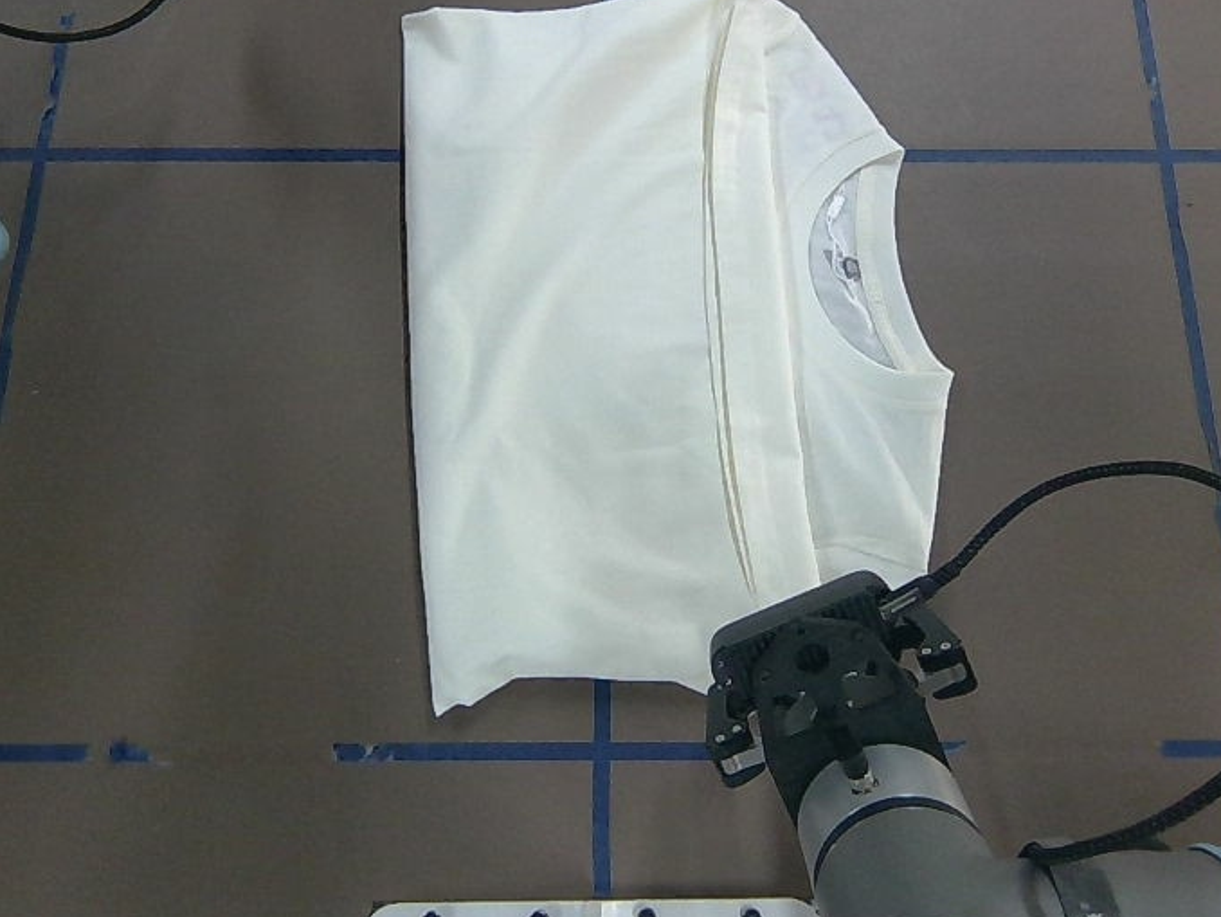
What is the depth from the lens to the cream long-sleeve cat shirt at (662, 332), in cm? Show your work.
Actual span ~ 34.0 cm
Edges: (411, 362), (914, 302)
Span in pixels = sqrt((914 - 411)**2 + (362 - 302)**2) = 507 px
Focal length ~ 1260 px
Distance = focal length * actual span / span in pixels = 1260 * 34.0 / 507 = 84.5 cm
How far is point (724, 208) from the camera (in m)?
0.871
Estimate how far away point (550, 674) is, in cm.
76.4
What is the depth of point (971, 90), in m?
0.926
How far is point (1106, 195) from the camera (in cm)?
89.3
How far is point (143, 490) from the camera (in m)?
0.812
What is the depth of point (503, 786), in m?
0.750
